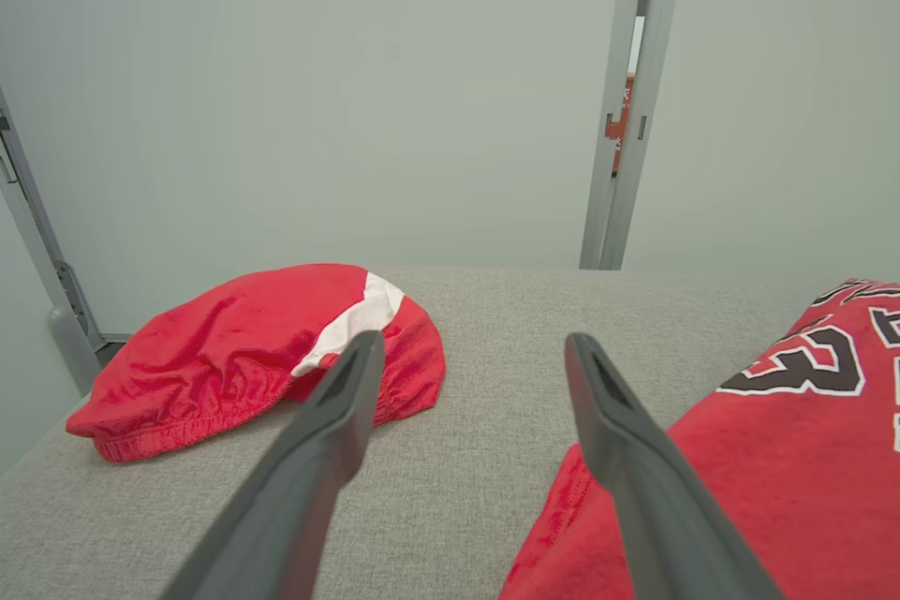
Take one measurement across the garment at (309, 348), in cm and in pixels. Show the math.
Actual size ≈ 21.8 cm
Edges: (94, 381), (435, 329)
Size in pixels = √((435 − 94)² + (381 − 329)²) = 345 px
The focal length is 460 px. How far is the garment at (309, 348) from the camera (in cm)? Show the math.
Distance = focal length × actual size ÷ size in pixels = 460 × 21.8 ÷ 345 = 29.1 cm
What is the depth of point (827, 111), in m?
0.669
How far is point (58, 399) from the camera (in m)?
0.653
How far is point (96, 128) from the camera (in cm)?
71.1
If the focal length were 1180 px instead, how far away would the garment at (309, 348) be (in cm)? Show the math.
Distance = focal length × actual size ÷ size in pixels = 1180 × 21.8 ÷ 345 = 74.6 cm
